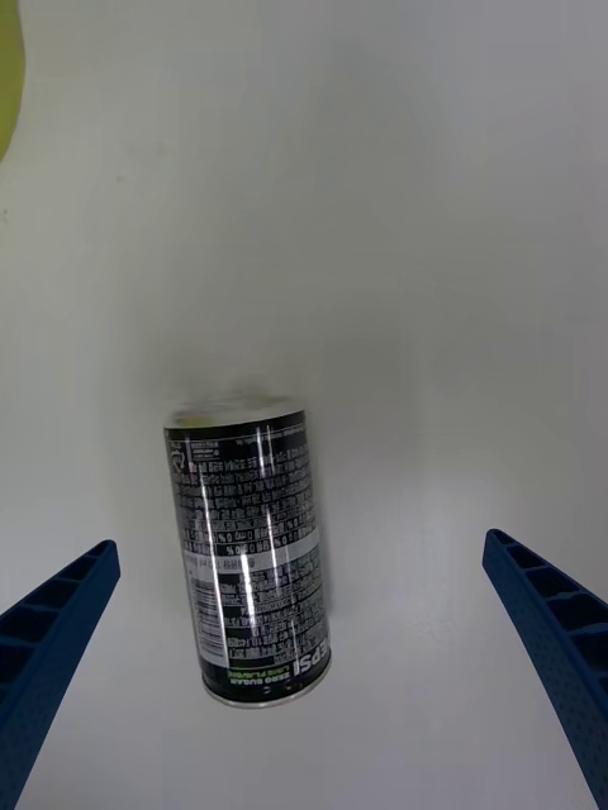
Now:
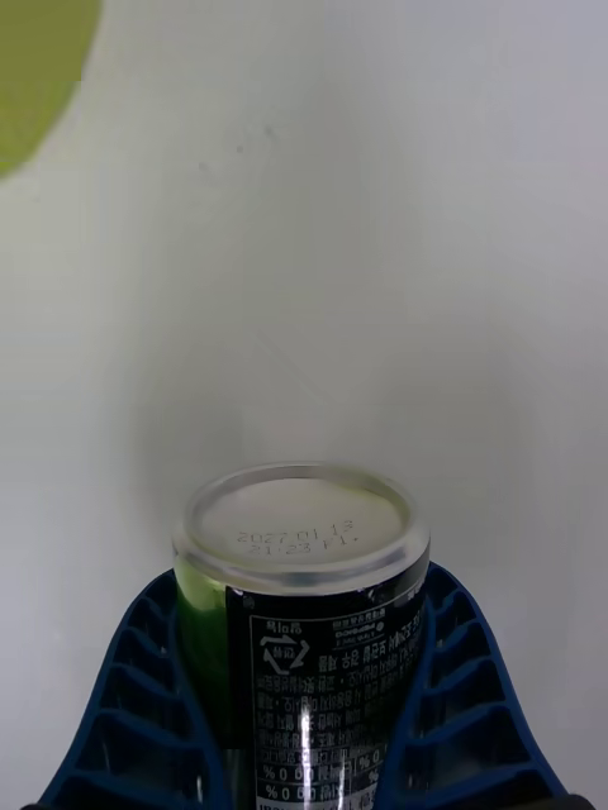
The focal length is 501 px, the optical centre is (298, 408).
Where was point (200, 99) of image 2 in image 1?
[98, 118]
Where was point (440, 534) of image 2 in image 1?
[316, 430]
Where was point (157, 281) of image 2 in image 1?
[87, 265]
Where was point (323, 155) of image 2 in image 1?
[194, 149]
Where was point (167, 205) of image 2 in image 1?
[86, 205]
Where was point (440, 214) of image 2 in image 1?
[286, 183]
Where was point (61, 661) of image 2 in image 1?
[62, 554]
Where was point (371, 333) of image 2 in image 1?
[246, 283]
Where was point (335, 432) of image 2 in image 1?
[229, 362]
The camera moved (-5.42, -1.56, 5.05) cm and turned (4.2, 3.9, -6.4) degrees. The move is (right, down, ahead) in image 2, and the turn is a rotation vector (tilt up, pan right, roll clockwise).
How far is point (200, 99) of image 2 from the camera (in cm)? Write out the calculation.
In image 1: (98, 118)
Lens distortion: small
With the camera's turn undone = (98, 118) rotated by (-4.2, -3.9, 6.4) degrees = (98, 136)
Disparity in x = 98 - 200 = -102 px
Pixels from centre = 98 - 298 = -200 px
Depth = (focal length * move right - pixels from centre * move ahead) / disparity = (501 * (-5.42) - (-200) * 5.05) / (-102) = (-2715.42 - (-1010)) / (-102) = -1705.42 / (-102) = 16.7 cm
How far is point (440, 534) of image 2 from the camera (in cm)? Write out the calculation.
In image 1: (316, 430)
Lens distortion: small
With the camera's turn undone = (316, 430) rotated by (-4.2, -3.9, 6.4) degrees = (277, 467)
Disparity in x = 277 - 440 = -163 px
Pixels from centre = 277 - 298 = -21 px
Depth = (focal length * move right - pixels from centre * move ahead) / disparity = (501 * (-5.42) - (-21) * 5.05) / (-163) = (-2715.42 - (-106.05)) / (-163) = -2609.37 / (-163) = 16.0 cm
